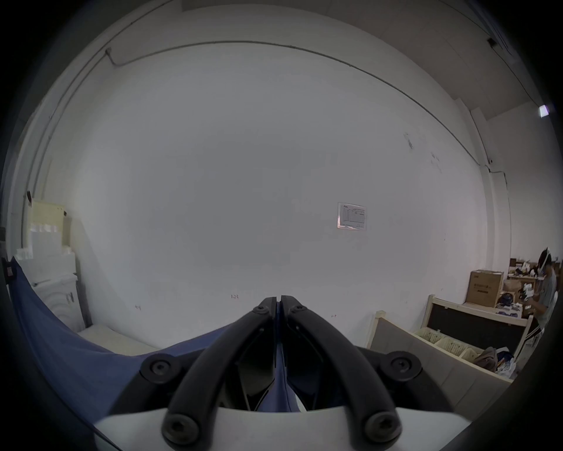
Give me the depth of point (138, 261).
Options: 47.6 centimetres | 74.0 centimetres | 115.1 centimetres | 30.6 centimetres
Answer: 74.0 centimetres
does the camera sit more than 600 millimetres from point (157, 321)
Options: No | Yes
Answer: Yes
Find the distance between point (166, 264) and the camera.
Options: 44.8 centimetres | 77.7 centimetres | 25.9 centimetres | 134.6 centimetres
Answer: 77.7 centimetres
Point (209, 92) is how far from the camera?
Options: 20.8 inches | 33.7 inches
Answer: 33.7 inches
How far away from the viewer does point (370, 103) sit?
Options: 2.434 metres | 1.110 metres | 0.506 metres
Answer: 1.110 metres
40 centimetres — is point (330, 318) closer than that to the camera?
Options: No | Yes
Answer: No
